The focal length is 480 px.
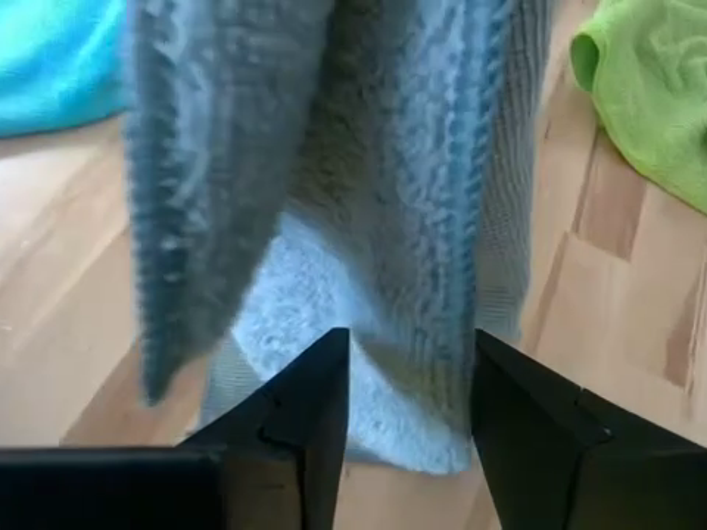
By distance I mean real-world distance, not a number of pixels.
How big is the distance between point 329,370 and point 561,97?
1.090 feet

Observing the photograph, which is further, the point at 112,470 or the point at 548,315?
the point at 548,315

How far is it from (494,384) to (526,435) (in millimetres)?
13

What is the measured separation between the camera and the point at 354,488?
0.212m

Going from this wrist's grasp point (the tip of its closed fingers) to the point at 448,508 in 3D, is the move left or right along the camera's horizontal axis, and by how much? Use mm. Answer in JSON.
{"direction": "right", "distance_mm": 29}

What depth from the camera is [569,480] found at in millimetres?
60

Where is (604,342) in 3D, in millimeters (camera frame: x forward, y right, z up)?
(257, 139, -43)

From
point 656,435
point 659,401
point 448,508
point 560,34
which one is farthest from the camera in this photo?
point 560,34

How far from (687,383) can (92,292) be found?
1.040 feet

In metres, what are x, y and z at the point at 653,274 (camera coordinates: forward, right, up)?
(0.280, 0.181, -0.006)

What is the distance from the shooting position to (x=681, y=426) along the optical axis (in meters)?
0.240

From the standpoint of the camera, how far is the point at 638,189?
310mm

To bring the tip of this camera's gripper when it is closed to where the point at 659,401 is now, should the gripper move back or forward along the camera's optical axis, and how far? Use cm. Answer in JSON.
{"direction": "forward", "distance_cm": 13.6}

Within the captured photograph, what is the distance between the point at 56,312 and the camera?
0.774 ft

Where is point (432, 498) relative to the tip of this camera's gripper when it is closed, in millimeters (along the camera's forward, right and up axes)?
(105, 22, -86)

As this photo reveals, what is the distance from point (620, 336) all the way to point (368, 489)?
0.531 feet

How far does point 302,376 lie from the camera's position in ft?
0.258

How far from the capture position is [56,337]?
23.0 centimetres

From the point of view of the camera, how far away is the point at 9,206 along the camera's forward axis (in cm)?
25.8

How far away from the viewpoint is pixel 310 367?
3.24 inches

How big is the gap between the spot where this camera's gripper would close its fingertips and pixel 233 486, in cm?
7.6

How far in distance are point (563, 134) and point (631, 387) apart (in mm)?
174

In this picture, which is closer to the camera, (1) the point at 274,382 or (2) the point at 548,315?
(1) the point at 274,382

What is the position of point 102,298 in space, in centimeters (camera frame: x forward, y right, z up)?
(24.2, -12.6, -1.7)

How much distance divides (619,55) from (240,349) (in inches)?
11.86

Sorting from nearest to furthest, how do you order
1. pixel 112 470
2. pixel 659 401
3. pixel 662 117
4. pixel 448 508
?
pixel 112 470 → pixel 448 508 → pixel 659 401 → pixel 662 117
